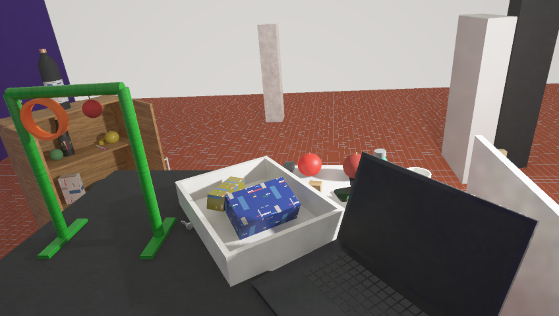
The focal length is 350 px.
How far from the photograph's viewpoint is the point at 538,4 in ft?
7.262

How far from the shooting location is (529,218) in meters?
0.516

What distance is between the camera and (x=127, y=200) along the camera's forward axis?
108.9 cm

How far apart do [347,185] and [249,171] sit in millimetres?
308

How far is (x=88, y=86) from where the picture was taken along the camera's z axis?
0.733 m

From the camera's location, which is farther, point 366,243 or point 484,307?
point 366,243

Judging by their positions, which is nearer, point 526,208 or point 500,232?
point 500,232

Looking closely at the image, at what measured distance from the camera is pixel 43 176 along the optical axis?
0.838 meters

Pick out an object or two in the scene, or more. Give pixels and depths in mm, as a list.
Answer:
- box (261, 207): 858 mm
- ball (91, 108): 746 mm

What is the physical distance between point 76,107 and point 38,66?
10.20 inches

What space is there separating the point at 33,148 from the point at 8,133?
1.071m

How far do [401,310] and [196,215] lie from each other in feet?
1.610

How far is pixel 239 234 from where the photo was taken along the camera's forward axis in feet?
2.778

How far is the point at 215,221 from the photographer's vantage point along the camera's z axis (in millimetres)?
940

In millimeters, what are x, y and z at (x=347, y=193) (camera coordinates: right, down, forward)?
(197, 104, 1015)

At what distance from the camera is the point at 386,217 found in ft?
2.346

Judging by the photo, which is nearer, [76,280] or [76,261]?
[76,280]

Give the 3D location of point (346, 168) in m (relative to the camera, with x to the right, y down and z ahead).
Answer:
(0.208, 0.034, 1.089)
